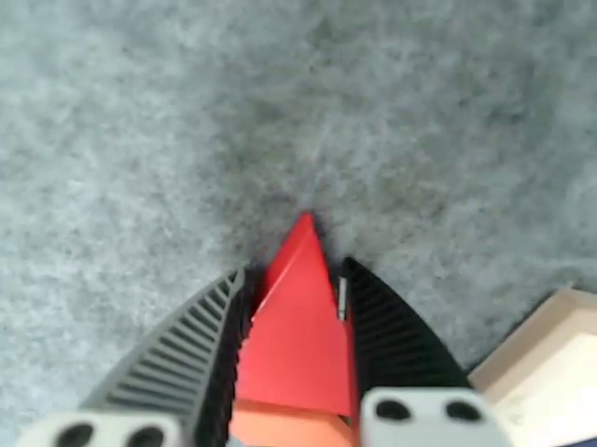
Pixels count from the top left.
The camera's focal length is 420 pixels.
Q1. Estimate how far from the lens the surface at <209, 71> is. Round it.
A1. About 7 cm

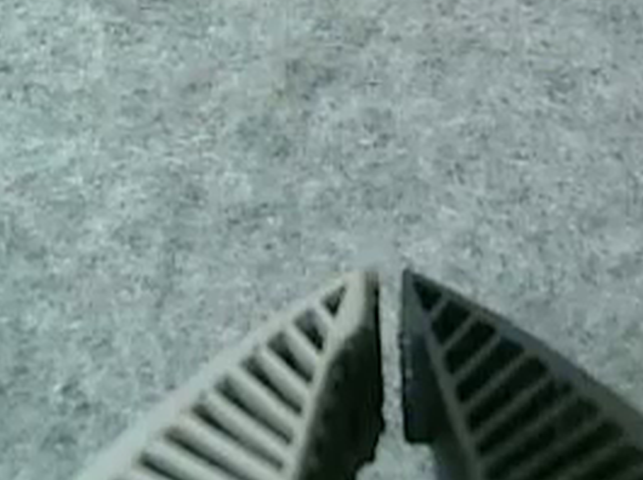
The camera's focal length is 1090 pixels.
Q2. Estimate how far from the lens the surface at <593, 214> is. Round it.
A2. About 20 cm

